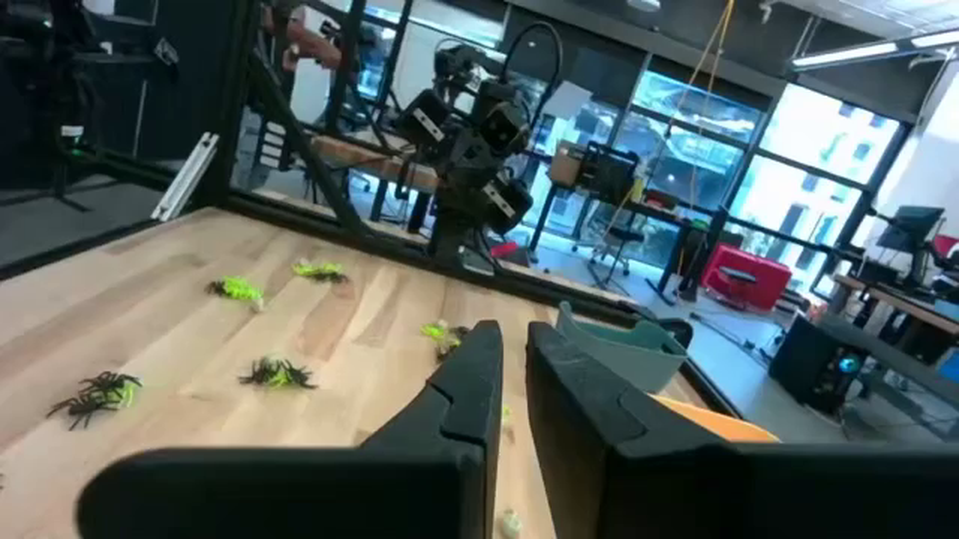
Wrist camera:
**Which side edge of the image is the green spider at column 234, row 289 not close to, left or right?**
right

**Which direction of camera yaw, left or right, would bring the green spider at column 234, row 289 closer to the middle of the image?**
left

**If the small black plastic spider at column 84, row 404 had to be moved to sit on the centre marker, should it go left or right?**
right

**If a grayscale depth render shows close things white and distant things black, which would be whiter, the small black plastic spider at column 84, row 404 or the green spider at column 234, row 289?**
the small black plastic spider

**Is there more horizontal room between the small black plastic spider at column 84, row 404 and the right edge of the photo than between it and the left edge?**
yes

